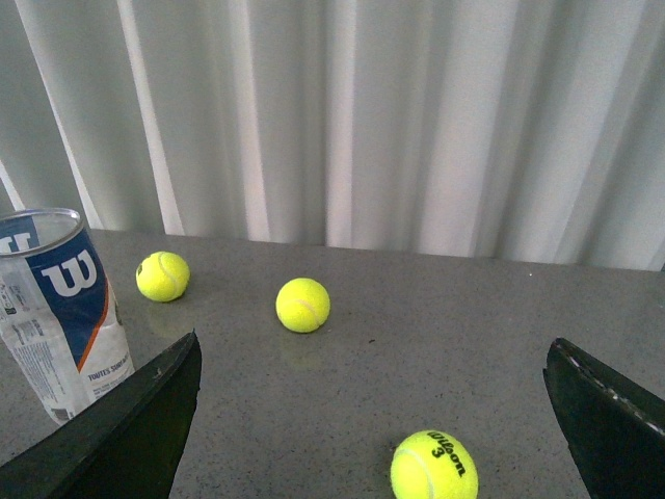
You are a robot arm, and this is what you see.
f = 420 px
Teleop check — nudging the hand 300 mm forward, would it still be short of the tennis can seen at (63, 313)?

no

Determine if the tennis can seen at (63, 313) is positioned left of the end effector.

yes

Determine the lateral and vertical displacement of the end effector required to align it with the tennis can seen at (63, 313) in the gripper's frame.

left by 199 mm, down by 112 mm

